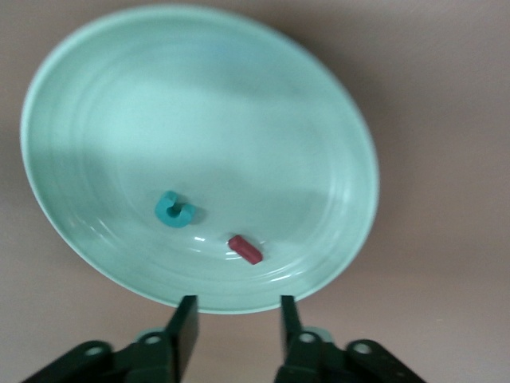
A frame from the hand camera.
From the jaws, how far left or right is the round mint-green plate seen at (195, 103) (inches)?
0.9 to the left
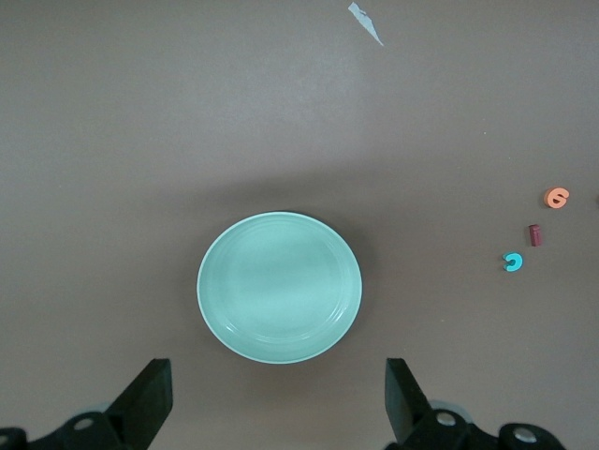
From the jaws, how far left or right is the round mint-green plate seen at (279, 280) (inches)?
0.7 to the left
